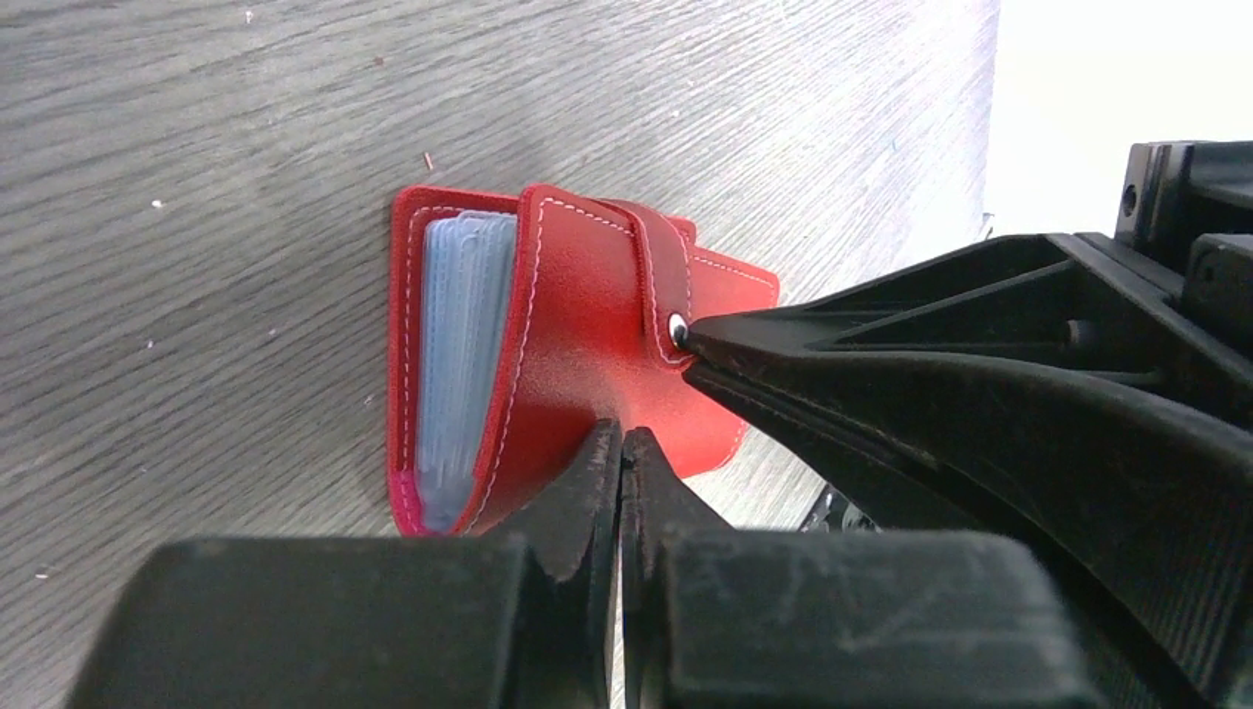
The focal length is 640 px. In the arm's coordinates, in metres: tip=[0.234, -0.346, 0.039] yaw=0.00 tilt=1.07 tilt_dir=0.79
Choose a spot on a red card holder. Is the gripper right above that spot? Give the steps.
Red card holder: at (615, 272)
Spot straight below the gripper: (536, 415)
Offset right in the picture ≈ -0.003 m
Offset up in the picture ≈ 0.038 m
Picture right, in the arm's axes = (cos(yaw), sin(yaw)) = (cos(0.00), sin(0.00)) = (1.000, 0.000)
Picture up, in the arm's axes = (-sin(yaw), cos(yaw)) = (0.000, 1.000)
Move = offset right × picture right + offset up × picture up = -0.003 × (1.000, 0.000) + 0.038 × (0.000, 1.000) = (-0.003, 0.038) m
New position = tip + move = (0.234, -0.346) + (-0.003, 0.038) = (0.231, -0.308) m
Length of the move = √((-0.003)² + 0.038²) = 0.038 m
Lined up (within 0.02 m)? 0.038 ≥ 0.02, so no
